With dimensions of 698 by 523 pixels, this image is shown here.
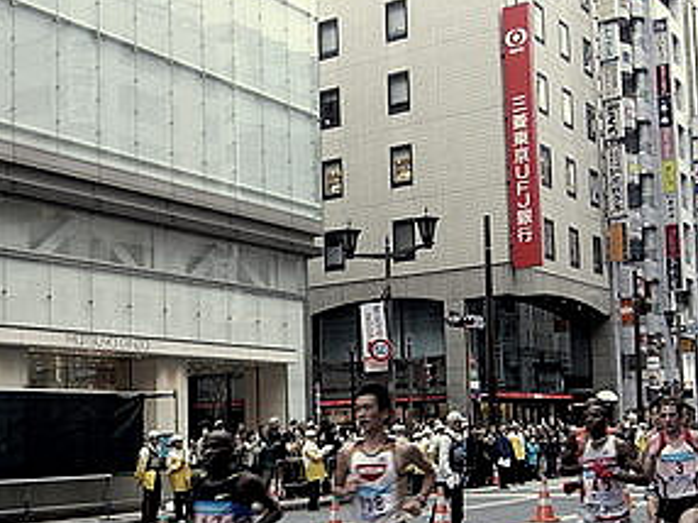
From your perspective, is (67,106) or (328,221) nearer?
(67,106)

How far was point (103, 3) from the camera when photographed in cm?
3029

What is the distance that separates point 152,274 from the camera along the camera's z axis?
100ft

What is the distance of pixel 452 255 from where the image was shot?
4894 cm

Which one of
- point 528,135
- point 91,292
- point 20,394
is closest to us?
point 20,394

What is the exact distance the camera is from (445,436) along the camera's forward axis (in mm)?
18537

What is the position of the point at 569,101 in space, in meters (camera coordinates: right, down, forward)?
(10.80, -7.74, 53.92)

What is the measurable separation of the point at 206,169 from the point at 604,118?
3009 centimetres

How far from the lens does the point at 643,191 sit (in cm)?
5879

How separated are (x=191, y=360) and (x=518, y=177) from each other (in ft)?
68.0

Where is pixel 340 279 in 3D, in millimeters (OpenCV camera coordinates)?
(-412, 924, 52758)

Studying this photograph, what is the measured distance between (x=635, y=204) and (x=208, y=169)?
31.2m

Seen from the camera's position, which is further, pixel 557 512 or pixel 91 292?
pixel 91 292

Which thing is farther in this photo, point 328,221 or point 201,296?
point 328,221

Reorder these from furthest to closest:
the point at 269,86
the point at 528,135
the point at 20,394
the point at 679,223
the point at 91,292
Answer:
the point at 679,223 → the point at 528,135 → the point at 269,86 → the point at 91,292 → the point at 20,394

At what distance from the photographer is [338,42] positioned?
178 feet

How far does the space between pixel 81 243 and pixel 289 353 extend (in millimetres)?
8760

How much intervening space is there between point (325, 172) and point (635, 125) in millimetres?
17132

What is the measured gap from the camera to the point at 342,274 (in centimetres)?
5284

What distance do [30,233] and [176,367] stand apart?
6237 mm

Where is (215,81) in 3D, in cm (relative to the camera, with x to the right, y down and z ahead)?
(-405, -541, 3363)

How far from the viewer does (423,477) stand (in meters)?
7.37

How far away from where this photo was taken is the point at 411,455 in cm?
734
